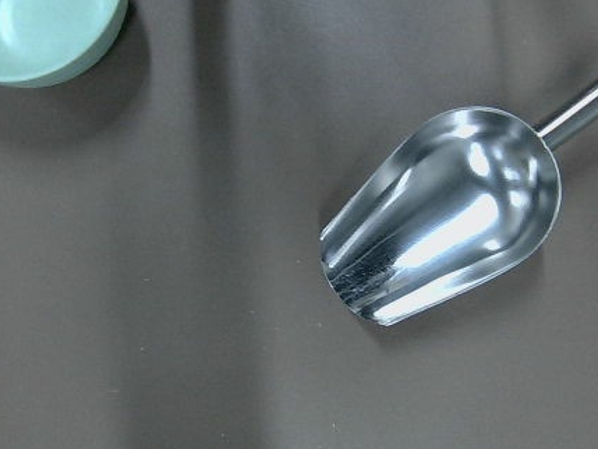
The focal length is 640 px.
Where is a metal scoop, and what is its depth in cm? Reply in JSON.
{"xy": [462, 201], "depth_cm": 38.2}
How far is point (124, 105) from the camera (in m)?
0.427
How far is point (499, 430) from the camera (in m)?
0.400
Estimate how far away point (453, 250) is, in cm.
38.1
